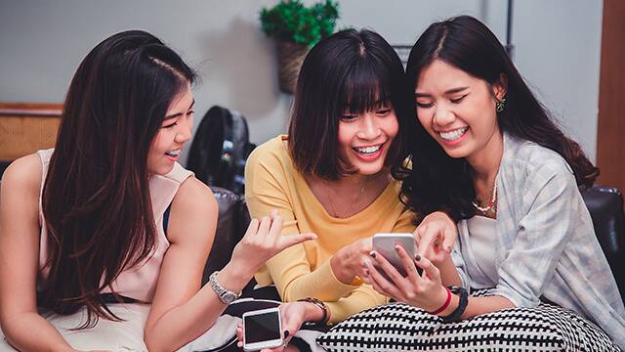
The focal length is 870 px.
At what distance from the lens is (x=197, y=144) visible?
3.99 metres

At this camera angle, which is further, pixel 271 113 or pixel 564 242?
pixel 271 113

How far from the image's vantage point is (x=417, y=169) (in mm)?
2170

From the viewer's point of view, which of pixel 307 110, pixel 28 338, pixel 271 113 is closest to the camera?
pixel 28 338

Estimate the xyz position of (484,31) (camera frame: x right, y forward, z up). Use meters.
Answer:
(0.40, 2.01, 0.33)

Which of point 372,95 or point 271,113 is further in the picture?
point 271,113

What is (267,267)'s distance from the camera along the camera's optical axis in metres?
2.25

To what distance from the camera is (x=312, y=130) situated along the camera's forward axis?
210 cm

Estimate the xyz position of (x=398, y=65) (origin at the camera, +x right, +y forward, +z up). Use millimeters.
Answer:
(209, 2107, 268)

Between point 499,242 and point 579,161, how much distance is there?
0.27 meters

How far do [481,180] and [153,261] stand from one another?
2.67 feet

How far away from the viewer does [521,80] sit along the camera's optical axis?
2051mm

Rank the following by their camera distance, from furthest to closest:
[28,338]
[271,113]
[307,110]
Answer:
[271,113] > [307,110] > [28,338]

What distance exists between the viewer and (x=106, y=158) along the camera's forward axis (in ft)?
6.06

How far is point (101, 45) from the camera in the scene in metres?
1.83

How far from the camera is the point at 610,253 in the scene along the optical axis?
2.32 m

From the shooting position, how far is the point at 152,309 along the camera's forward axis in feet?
6.24

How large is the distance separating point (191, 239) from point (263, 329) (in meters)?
0.28

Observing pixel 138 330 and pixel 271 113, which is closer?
pixel 138 330

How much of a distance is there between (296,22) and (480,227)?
7.28ft

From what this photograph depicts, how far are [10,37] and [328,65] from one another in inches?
103

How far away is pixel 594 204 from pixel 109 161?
51.0 inches

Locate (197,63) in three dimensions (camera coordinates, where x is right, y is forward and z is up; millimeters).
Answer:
(-571, 4336, 561)
